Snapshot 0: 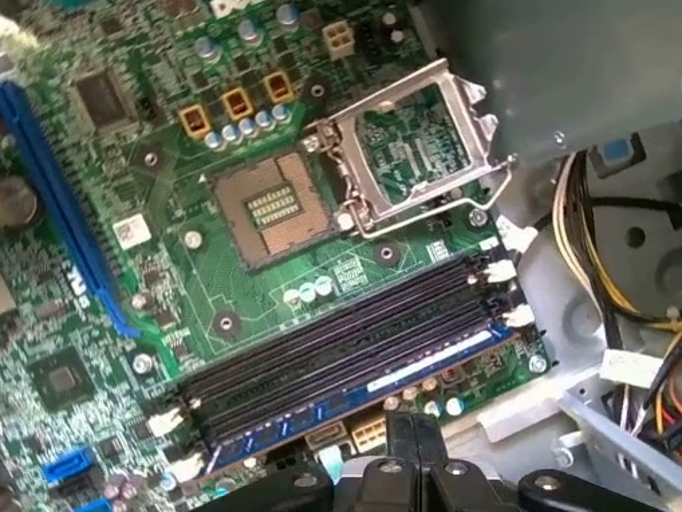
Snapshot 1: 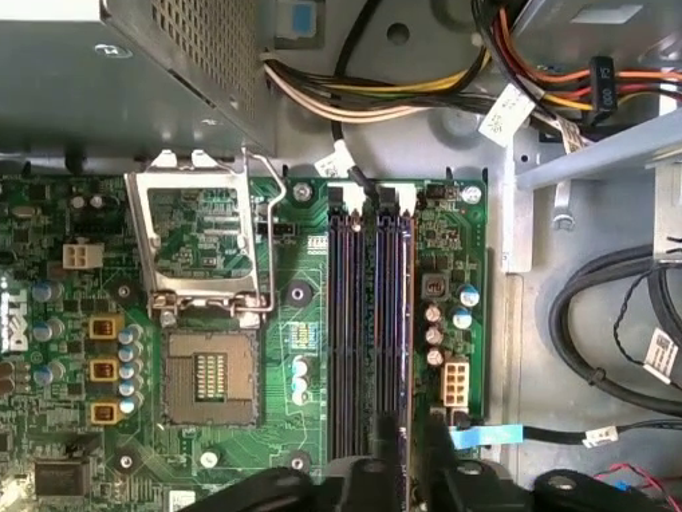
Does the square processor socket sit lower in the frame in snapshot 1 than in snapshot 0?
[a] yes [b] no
a
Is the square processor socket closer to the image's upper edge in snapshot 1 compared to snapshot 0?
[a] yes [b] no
b
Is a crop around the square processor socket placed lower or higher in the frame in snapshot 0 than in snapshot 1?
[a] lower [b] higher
b
